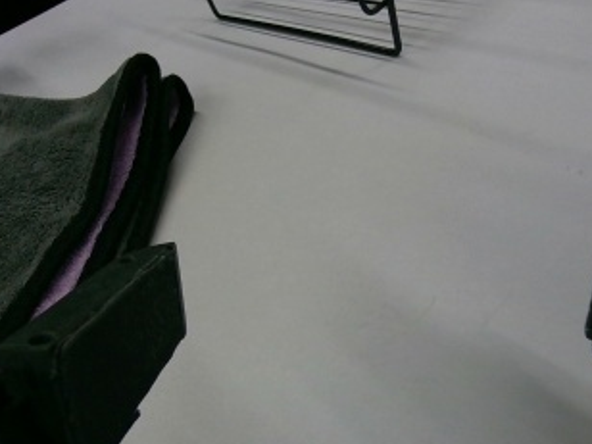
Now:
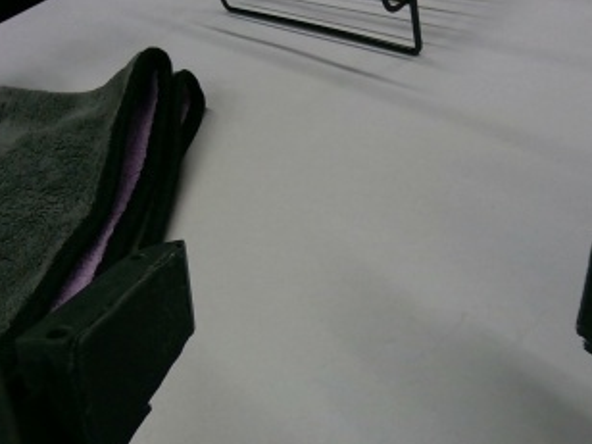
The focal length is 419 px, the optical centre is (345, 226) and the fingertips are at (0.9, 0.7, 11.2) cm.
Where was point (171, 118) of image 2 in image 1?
[159, 121]
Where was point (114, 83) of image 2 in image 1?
[105, 89]
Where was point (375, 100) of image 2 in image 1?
[357, 100]
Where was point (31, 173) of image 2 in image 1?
[25, 176]
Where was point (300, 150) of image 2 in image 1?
[285, 150]
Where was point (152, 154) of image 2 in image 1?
[141, 155]
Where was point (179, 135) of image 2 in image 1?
[168, 137]
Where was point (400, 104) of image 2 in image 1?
[381, 103]
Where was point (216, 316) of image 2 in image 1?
[208, 316]
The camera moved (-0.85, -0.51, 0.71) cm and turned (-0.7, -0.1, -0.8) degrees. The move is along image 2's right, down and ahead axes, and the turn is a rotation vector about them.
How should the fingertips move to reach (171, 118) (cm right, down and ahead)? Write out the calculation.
Same point in image 1: (159, 121)
Lens distortion: small
Without the rotation = (159, 121) rotated by (0.7, 0.1, 0.8) degrees = (161, 113)
Shift in x = 161 - 171 = -10 px
Pixels from centre = 161 - 345 = -184 px
Depth = (focal length · move right - pixels from centre · move ahead) / shift = (419 · (-0.85) - (-184) · 0.71) / (-10) = (-356.15 - (-130.64)) / (-10) = -225.51 / (-10) = 22.6 cm
Right of the camera = (x - centre x) · depth / focal length = (171 - 345) · 22.6 / 419 = -9.4 cm
Down from the camera = (y - centre y) · depth / focal length = (118 - 226) · 22.6 / 419 = -5.8 cm
Offset = (right, down, depth) - fingertips = (-9.4, -5.8, 22.6) - (0.9, 0.7, 11.2) = (-10.3, -6.5, 11.4) cm
Between the fingers? no
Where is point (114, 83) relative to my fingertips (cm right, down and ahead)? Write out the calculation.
Same point in image 1: (105, 89)
Lens distortion: small
Without the rotation = (105, 89) rotated by (0.7, 0.1, 0.8) degrees = (107, 80)
Shift in x = 107 - 114 = -7 px, too small to triangulate
Depth by eye ≈ 24.9 cm
Right of the camera = (x - centre x) · depth / focal length = (114 - 345) · 24.9 / 419 = -13.7 cm
Down from the camera = (y - centre y) · depth / focal length = (83 - 226) · 24.9 / 419 = -8.5 cm
Offset = (right, down, depth) - fingertips = (-13.7, -8.5, 24.9) - (0.9, 0.7, 11.2) = (-14.6, -9.2, 13.7) cm
Between the fingers? no
